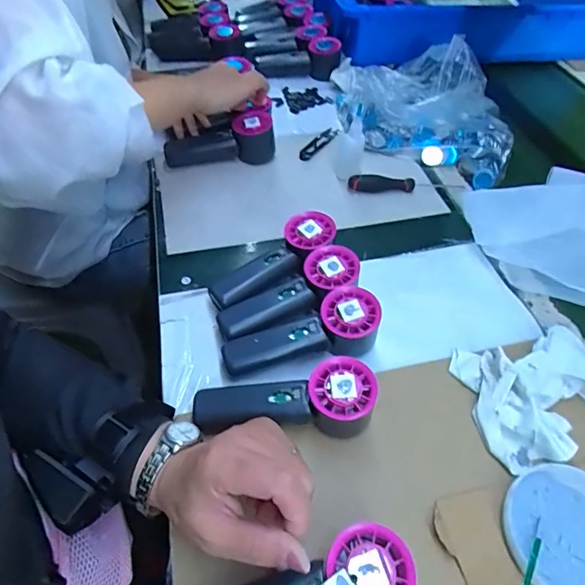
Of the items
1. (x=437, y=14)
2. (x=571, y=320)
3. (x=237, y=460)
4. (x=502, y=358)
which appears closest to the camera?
(x=237, y=460)

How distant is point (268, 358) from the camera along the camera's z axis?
1.338ft

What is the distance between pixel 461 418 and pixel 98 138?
431mm

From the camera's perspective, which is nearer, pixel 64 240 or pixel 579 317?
pixel 579 317

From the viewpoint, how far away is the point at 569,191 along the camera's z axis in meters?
0.58

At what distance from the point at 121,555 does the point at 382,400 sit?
0.929 feet

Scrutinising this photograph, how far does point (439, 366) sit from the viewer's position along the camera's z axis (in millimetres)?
435

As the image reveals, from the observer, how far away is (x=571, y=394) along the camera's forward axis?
41.7 cm

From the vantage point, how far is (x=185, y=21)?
2.808 ft

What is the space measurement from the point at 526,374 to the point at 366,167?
0.35 meters

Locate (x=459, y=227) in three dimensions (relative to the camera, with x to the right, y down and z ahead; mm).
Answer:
(219, -85, 570)

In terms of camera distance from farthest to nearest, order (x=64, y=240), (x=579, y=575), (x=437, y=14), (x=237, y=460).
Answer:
(x=437, y=14)
(x=64, y=240)
(x=579, y=575)
(x=237, y=460)

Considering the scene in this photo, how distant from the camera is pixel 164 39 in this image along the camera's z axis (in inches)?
33.50

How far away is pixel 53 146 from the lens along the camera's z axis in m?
0.36

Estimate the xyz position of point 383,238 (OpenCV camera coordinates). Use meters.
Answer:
(0.117, -0.069, 0.556)

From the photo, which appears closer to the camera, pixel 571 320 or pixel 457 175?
pixel 571 320

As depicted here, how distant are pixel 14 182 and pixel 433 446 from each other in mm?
475

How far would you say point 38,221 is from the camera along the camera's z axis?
601 mm

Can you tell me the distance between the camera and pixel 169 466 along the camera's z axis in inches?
12.63

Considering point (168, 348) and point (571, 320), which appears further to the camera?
point (571, 320)

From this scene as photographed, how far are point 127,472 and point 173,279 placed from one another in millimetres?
227

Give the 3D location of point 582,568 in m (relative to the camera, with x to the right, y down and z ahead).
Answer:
(0.220, 0.209, 0.329)

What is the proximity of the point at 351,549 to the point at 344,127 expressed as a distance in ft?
2.00
